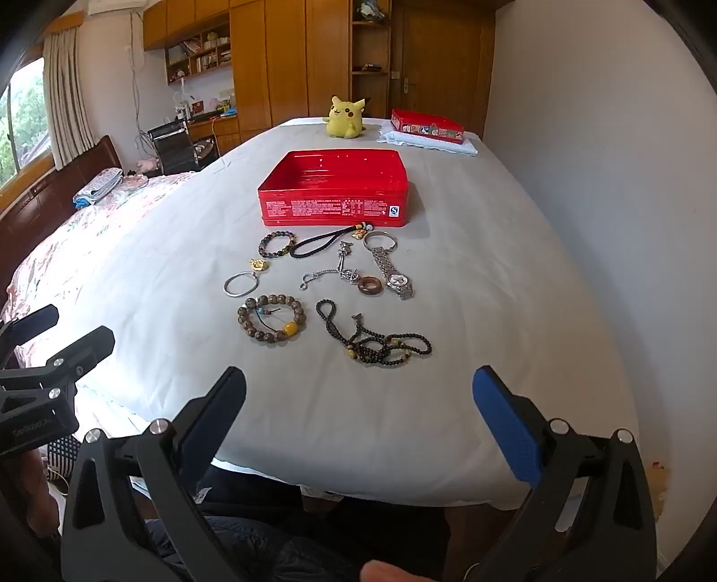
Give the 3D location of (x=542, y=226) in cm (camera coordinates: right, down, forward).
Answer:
(38.9, -14.3, 48.2)

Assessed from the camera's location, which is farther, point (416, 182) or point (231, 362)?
point (416, 182)

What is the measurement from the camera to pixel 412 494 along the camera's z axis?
189 mm

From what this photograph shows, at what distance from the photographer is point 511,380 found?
0.25 meters

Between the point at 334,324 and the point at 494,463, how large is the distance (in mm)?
216

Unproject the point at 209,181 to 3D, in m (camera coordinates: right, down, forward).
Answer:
(-0.408, -0.302, 0.619)

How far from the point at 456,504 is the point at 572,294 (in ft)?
1.14

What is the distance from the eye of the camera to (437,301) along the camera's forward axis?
0.33 meters

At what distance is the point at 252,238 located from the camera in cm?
42.1

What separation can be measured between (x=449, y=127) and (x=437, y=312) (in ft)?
2.75

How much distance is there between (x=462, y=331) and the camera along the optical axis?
0.29 metres

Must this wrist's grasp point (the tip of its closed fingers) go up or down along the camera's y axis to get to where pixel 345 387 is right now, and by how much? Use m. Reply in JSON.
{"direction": "down", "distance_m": 0.051}

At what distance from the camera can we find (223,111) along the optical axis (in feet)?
7.49

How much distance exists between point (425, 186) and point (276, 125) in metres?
2.23

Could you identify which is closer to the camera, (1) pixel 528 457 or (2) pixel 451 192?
(1) pixel 528 457

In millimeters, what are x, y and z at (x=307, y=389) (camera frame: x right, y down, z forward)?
(-50, 90, 246)

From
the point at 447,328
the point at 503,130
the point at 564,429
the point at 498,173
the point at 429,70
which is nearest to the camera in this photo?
the point at 564,429

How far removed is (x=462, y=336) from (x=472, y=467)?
14.5cm

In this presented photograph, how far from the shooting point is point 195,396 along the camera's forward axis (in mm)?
232

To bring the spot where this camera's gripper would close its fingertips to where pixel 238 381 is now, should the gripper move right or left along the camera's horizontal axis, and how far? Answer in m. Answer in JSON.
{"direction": "left", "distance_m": 0.050}

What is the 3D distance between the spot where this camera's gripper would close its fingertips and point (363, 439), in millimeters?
123

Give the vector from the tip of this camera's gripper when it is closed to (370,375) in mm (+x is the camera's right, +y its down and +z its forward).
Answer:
(9, 43, 128)

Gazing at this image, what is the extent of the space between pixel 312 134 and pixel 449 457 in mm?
1069

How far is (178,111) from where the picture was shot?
2170 millimetres

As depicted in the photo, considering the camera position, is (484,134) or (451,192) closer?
(451,192)

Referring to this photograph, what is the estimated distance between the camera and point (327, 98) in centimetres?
191.2

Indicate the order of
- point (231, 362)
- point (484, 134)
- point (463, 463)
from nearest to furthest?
point (463, 463), point (231, 362), point (484, 134)
